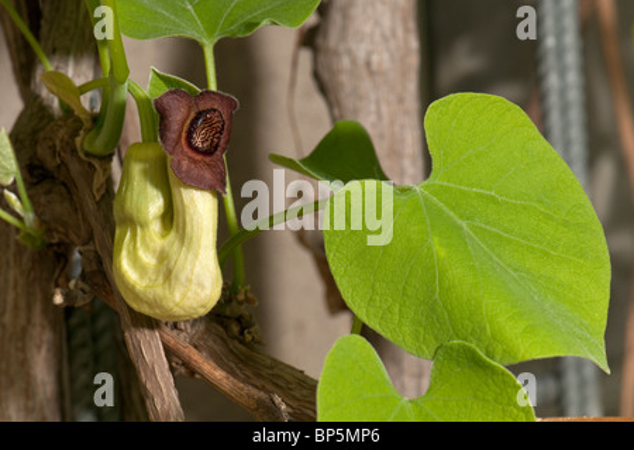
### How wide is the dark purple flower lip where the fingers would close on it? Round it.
2 centimeters

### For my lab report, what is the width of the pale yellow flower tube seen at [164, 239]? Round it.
2 centimeters

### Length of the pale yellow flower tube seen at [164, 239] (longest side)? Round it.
4 centimeters

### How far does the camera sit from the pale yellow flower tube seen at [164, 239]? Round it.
24 centimeters

